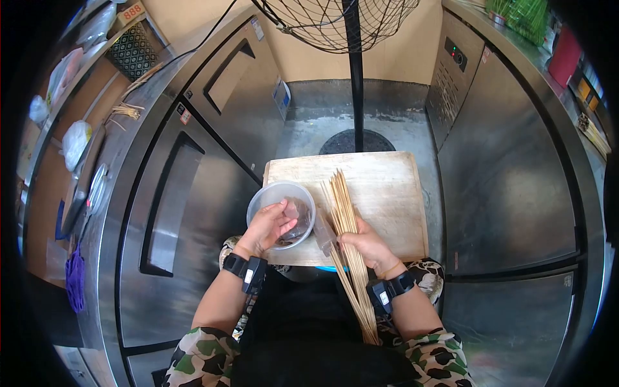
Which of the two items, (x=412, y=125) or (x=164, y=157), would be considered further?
(x=412, y=125)

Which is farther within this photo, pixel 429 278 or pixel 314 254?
pixel 314 254

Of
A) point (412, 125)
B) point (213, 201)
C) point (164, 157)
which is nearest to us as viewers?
point (164, 157)

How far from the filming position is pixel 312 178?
601 mm

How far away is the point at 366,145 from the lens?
996 mm

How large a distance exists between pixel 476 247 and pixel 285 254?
1.903 feet

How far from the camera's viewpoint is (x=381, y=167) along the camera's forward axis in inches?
22.92

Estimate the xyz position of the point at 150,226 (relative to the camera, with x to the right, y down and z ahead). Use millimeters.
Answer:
(-332, 55, 286)

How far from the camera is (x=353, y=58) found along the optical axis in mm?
445

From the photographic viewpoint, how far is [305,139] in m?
1.15

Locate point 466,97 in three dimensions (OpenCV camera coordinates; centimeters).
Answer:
(53.7, -36.6, 49.5)

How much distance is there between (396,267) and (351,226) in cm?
12.3

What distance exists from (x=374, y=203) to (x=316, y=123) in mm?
821

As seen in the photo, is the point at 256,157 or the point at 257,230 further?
the point at 256,157

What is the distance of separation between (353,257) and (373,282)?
0.07 m

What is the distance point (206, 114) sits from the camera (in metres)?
0.43

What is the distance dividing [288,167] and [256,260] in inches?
14.68

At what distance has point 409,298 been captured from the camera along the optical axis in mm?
298

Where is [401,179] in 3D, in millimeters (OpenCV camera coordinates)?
(252, -58, 558)

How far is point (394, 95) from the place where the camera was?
100.7cm

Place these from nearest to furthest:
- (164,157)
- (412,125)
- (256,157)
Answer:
(164,157) < (256,157) < (412,125)

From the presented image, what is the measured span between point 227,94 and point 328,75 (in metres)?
0.65

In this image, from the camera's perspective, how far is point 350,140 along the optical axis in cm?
103.8
